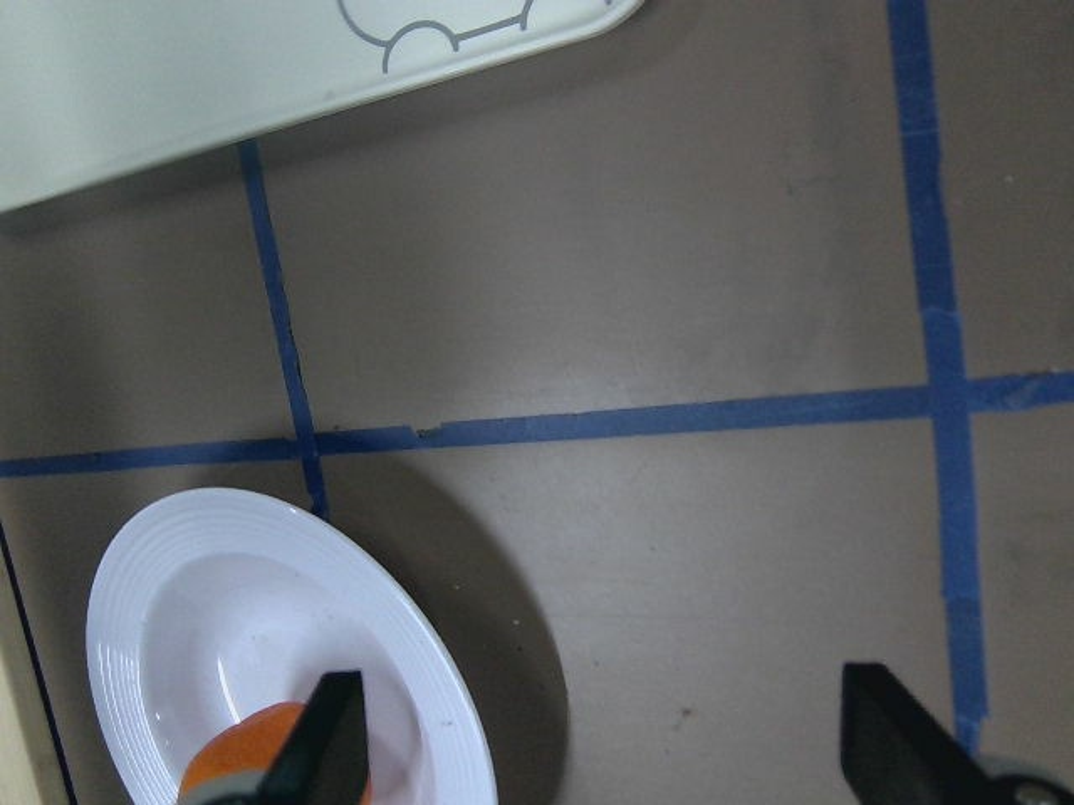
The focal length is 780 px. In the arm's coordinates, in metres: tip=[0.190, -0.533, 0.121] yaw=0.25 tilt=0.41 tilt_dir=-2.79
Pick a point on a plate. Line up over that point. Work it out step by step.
Plate: at (229, 596)
Spot straight below the gripper: (711, 521)
Gap right in the picture ≈ -0.214 m
Gap up in the picture ≈ -0.054 m
Picture right, in the arm's axes = (cos(yaw), sin(yaw)) = (cos(0.25), sin(0.25)) = (0.969, 0.247)
Picture up, in the arm's axes = (-sin(yaw), cos(yaw)) = (-0.247, 0.969)
Move = gap right × picture right + gap up × picture up = -0.214 × (0.969, 0.247) + (-0.054) × (-0.247, 0.969) = (-0.194, -0.105) m
Target = tip + move = (0.190, -0.533) + (-0.194, -0.105) = (-0.004, -0.638) m
Length of the move = √((-0.194)² + (-0.105)²) = 0.221 m
Lined up to begin with (within 0.02 m)? 0.221 ≥ 0.02, so no
